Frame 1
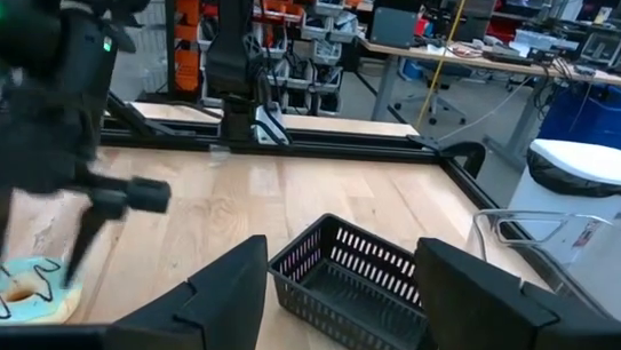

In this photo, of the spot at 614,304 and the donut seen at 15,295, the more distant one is the spot at 614,304.
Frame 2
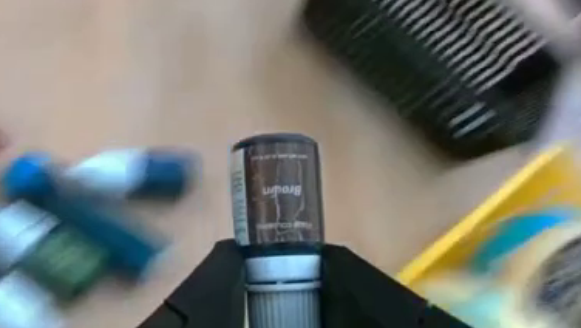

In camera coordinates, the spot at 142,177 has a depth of 0.20 m.
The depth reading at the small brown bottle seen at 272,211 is 0.10 m.
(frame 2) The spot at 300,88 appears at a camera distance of 0.29 m.
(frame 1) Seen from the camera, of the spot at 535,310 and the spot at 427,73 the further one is the spot at 427,73.
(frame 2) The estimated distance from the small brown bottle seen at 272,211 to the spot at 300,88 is 0.20 m.
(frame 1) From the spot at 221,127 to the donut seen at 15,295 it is 0.36 m.
